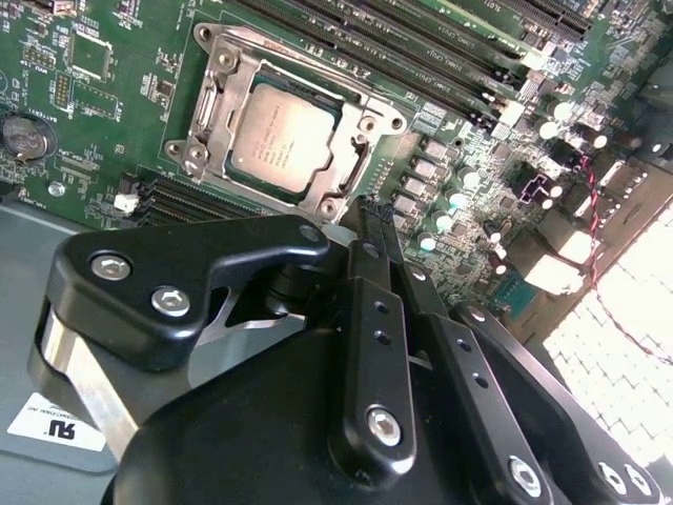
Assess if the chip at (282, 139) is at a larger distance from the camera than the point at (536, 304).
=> No
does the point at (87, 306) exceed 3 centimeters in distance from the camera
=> Yes
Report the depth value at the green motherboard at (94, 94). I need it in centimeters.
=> That's 19.8 centimeters.
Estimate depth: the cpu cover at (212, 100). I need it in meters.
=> Approximately 0.193 meters.
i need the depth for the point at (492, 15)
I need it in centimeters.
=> Roughly 18.1 centimeters from the viewpoint.
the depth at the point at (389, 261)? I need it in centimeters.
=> Approximately 12.9 centimeters.
